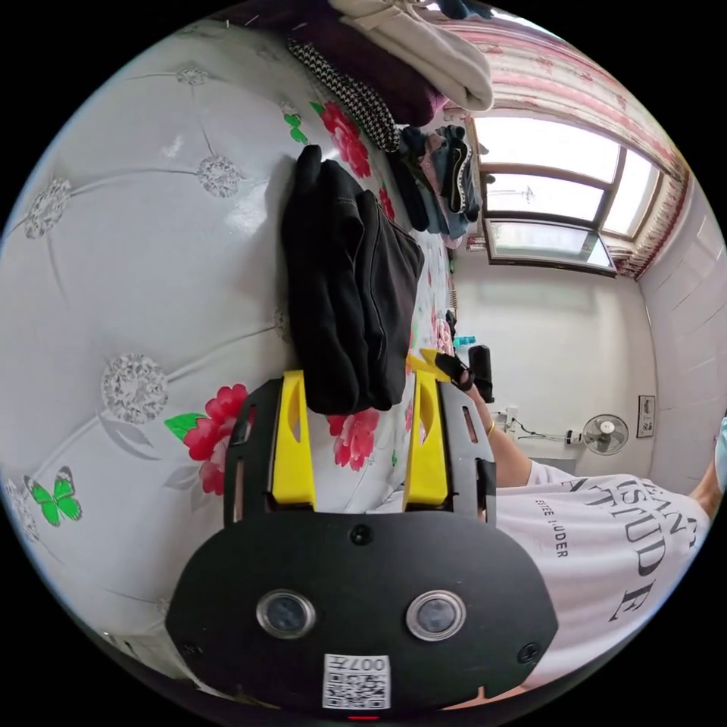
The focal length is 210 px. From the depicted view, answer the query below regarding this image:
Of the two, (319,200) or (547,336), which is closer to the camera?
(319,200)

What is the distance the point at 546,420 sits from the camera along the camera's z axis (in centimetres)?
145.0

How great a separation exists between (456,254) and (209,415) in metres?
2.572

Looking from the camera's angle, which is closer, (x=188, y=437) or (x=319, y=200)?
(x=188, y=437)

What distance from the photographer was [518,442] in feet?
5.020

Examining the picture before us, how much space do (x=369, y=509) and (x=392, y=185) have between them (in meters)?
0.630

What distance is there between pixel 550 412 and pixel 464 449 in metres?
2.148

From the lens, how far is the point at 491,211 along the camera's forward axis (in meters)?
1.545

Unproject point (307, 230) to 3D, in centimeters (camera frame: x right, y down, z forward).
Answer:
(-4.2, -10.1, 13.3)

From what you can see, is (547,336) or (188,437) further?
(547,336)

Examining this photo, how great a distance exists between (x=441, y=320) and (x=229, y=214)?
3.611 feet

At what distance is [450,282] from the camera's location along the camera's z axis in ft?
6.180

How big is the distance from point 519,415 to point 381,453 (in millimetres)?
1857

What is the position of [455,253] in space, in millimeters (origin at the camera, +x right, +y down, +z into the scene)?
(994, -1276, 2021)

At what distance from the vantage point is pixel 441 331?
3.391 ft

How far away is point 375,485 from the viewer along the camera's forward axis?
30.9 centimetres

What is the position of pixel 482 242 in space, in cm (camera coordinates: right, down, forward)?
(111.6, -120.1, 163.1)

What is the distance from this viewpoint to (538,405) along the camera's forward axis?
1507 mm

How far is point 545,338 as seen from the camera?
155.9 cm

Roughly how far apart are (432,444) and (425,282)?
69.5 centimetres

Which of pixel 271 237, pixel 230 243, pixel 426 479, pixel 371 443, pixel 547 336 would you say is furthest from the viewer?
pixel 547 336

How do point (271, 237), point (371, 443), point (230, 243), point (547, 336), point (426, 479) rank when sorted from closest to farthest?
1. point (426, 479)
2. point (230, 243)
3. point (271, 237)
4. point (371, 443)
5. point (547, 336)

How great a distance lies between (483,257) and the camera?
1.895m
